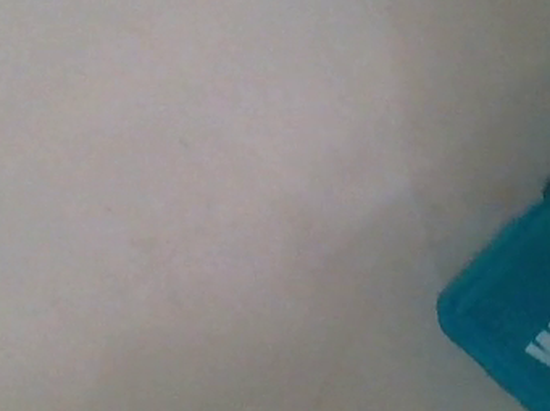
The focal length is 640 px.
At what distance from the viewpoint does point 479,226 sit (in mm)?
124

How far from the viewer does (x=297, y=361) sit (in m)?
0.126

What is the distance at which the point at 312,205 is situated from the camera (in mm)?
128

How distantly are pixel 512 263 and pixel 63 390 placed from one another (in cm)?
9.2

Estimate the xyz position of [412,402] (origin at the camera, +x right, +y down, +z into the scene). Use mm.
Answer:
(27, 38, 123)

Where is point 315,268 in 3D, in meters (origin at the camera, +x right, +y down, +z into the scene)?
(0.008, 0.013, 0.127)

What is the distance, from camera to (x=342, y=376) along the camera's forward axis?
4.91 inches

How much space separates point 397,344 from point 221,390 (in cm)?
3.6

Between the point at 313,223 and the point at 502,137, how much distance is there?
0.132ft

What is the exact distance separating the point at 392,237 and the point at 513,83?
0.038 meters

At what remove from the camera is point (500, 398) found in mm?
121

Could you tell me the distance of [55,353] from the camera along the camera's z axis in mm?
132

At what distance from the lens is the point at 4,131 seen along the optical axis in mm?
137

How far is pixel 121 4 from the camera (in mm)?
135

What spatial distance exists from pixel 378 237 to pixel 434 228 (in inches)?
0.43

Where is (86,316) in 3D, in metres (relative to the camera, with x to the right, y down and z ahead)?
(-0.040, 0.023, 0.132)

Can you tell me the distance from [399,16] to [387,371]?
70mm

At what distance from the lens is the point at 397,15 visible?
12.8 cm
